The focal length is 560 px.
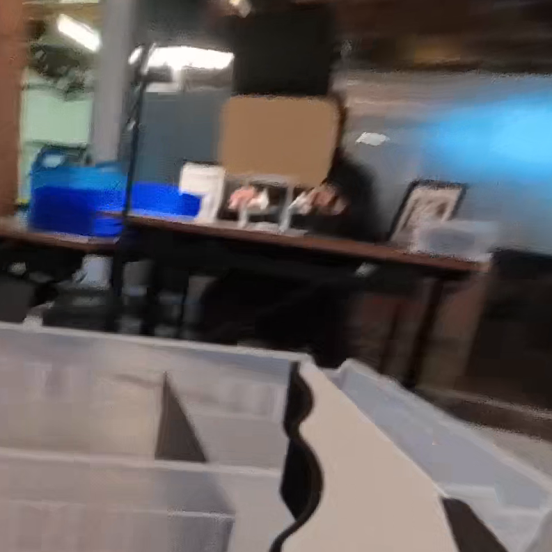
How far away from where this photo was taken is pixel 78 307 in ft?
2.330

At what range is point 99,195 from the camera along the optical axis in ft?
7.047

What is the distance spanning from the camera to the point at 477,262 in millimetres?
1751

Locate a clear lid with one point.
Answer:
(450, 457)

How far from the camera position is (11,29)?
3.035 m

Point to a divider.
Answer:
(178, 428)

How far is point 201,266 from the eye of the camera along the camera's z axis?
1.958 m

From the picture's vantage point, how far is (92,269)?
129.40 inches
